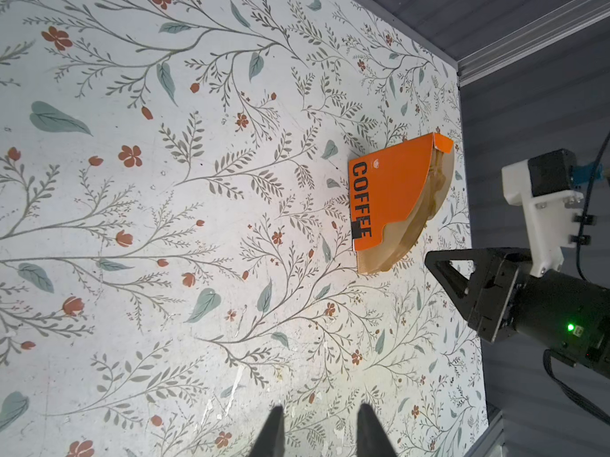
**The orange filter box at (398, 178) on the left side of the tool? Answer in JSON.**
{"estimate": false}

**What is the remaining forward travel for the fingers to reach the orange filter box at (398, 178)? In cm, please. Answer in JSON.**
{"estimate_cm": 27.2}

